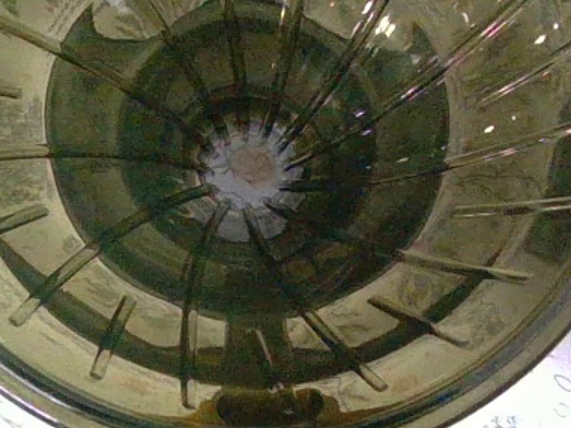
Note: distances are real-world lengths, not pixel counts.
[INFO] range point (486, 308) to point (8, 155): 7.9 centimetres
[INFO] point (341, 131) z distance from camera: 13.9 centimetres
[INFO] further back: point (8, 155) or point (182, 218): point (182, 218)
[INFO] point (486, 308) range from camera: 8.2 centimetres
[INFO] point (290, 256) z distance from camera: 13.5 centimetres
[INFO] point (332, 350) depth value: 8.8 centimetres
[INFO] estimated 3D distance, point (367, 24) to point (341, 131): 2.6 centimetres
[INFO] measured depth of point (367, 24): 12.2 centimetres
